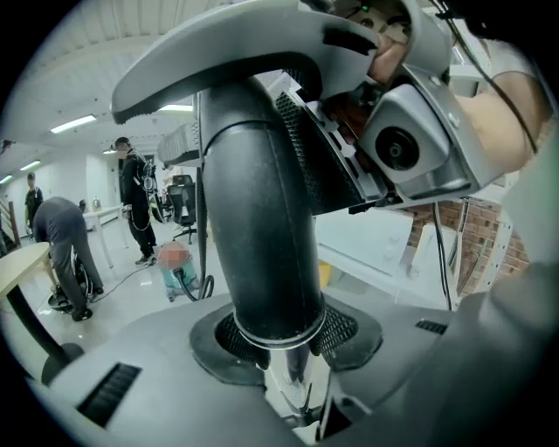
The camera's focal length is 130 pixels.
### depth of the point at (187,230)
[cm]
Estimated at 222.9 cm.

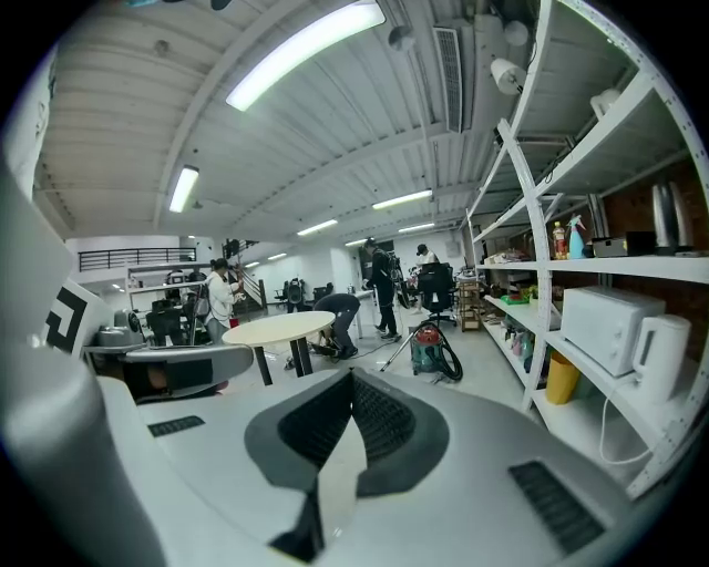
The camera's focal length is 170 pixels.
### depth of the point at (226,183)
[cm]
Estimated at 203.7 cm.

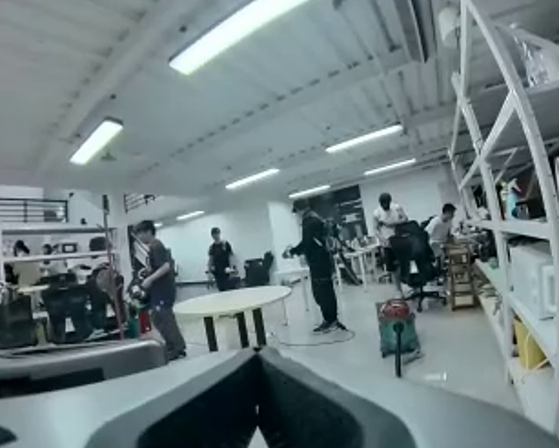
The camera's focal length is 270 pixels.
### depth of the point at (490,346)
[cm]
Estimated at 186.9 cm.

